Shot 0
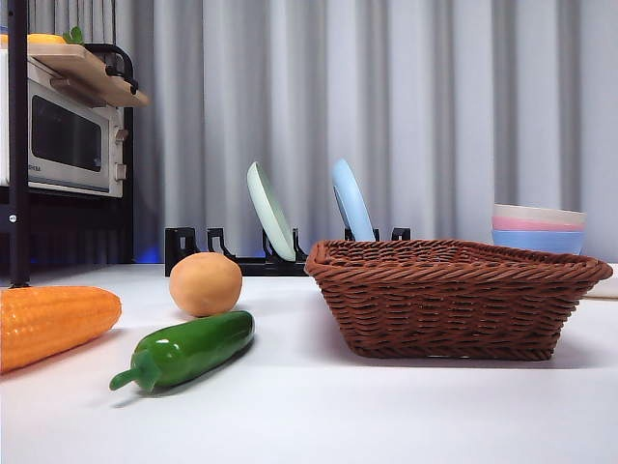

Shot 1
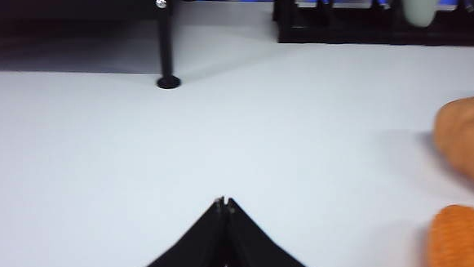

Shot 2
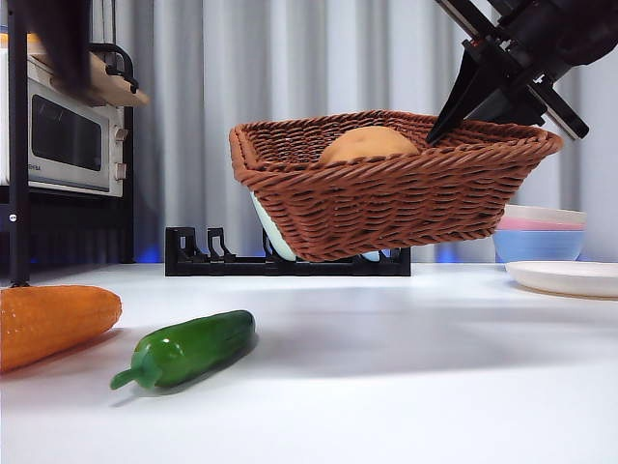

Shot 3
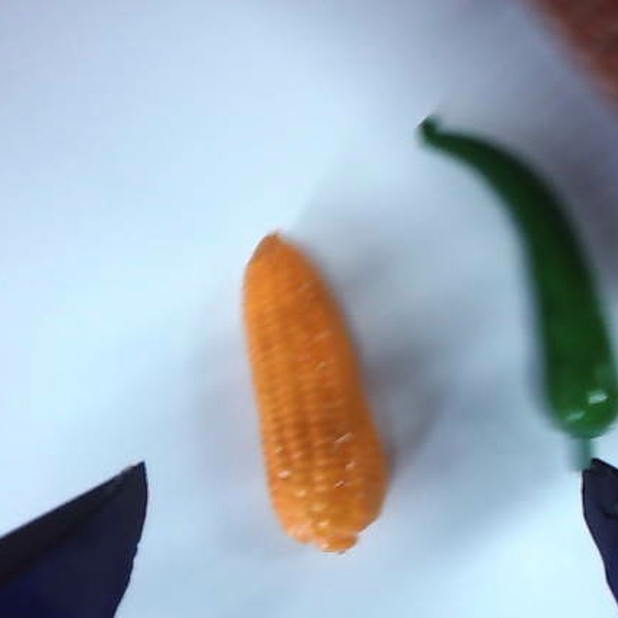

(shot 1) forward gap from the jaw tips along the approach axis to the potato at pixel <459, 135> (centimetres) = 15.2
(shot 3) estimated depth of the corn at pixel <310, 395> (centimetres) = 25.6
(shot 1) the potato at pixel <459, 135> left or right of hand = right
